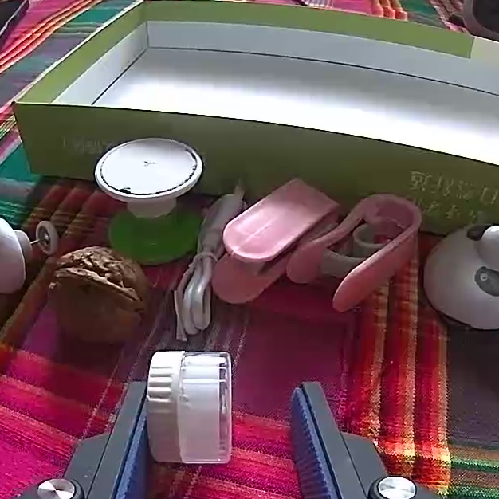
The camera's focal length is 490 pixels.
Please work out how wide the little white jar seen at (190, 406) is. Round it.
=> 2 cm
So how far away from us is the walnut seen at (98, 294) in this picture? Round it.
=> 13 cm
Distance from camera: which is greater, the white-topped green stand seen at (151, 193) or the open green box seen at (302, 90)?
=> the open green box
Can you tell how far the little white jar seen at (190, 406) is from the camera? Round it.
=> 10 cm
